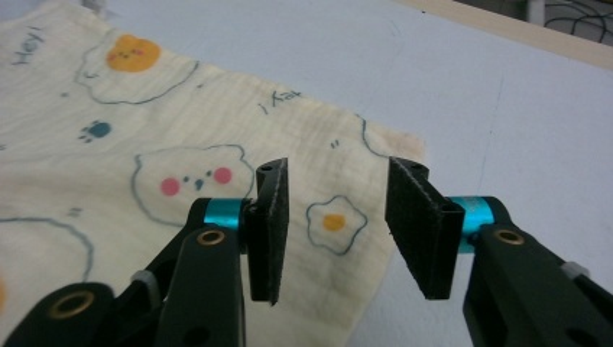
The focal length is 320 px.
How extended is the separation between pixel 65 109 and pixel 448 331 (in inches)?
8.88

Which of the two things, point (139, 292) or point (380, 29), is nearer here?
point (139, 292)

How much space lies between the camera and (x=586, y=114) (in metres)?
0.197

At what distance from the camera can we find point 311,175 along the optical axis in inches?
6.37

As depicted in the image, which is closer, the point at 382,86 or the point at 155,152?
the point at 155,152

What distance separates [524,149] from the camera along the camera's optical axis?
179 mm

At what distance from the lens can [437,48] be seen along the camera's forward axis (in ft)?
0.746

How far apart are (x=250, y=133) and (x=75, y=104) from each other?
0.104m

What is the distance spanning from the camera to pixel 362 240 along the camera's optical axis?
0.471ft

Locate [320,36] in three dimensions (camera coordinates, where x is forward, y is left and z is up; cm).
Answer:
(22.8, -1.0, 9.9)

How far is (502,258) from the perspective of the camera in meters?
0.061

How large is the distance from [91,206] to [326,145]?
0.389 feet

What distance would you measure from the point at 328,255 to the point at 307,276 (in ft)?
0.045

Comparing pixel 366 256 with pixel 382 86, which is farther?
pixel 382 86

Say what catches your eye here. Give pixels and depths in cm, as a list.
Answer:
- cloth (179, 130): 17.4 cm

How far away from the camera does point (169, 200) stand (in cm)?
15.0

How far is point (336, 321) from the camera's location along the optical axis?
4.90 inches

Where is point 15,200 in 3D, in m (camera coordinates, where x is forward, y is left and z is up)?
(0.146, 0.136, -0.013)
